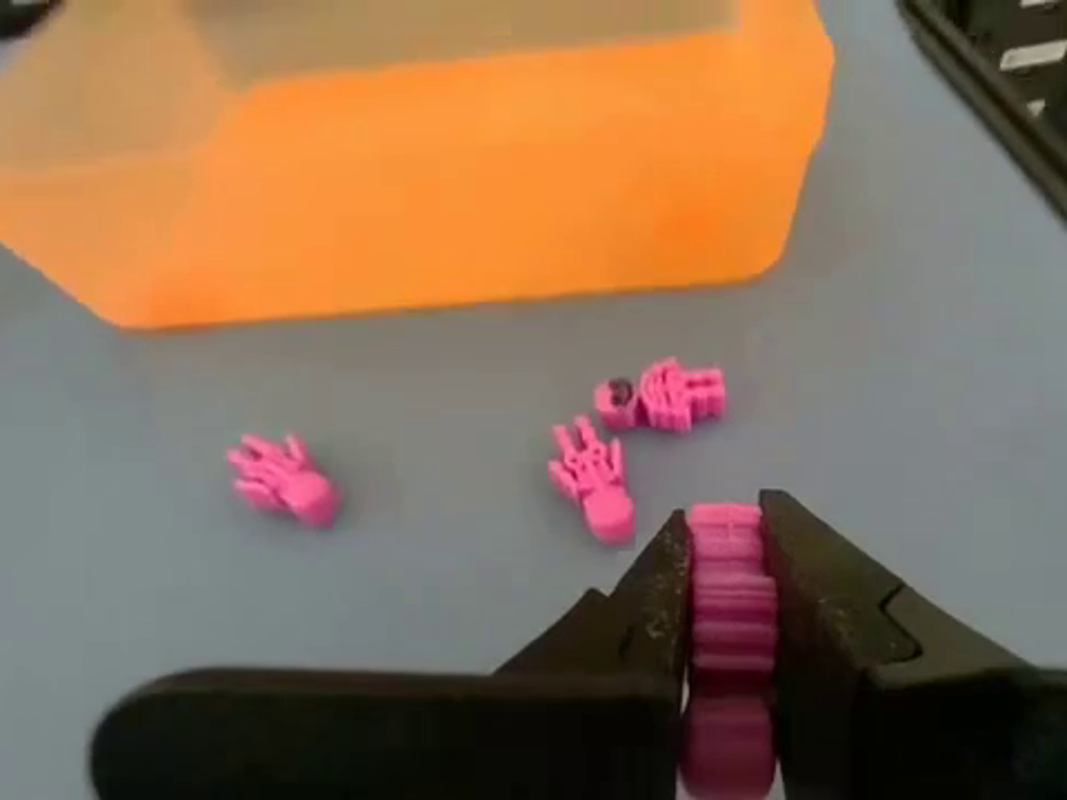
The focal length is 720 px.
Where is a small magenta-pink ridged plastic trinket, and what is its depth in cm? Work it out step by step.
Pixel: (278, 485)
Endpoints: (273, 510), (297, 436)
Apparent span = √((297 - 273)² + (510 - 436)²) = 78 px
Physical span ≈ 2.0 cm
Depth = focal length × physical span / apparent span = 720 × 2.0 / 78 = 18.5 cm
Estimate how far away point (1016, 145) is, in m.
0.257
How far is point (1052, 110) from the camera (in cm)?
52.8
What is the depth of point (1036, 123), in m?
0.265
